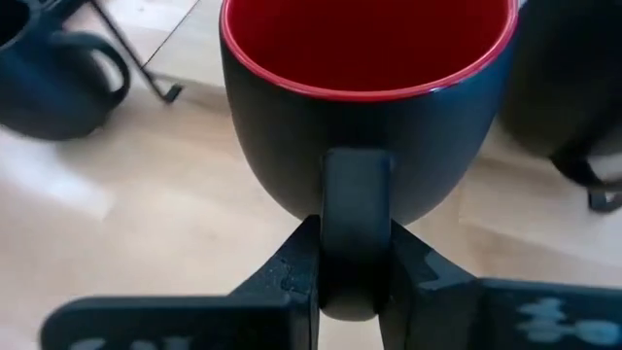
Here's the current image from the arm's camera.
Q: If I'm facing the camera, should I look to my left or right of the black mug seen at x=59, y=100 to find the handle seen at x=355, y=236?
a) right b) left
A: b
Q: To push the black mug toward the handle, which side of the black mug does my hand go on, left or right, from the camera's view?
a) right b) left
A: b
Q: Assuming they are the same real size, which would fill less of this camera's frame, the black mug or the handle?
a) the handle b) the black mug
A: b
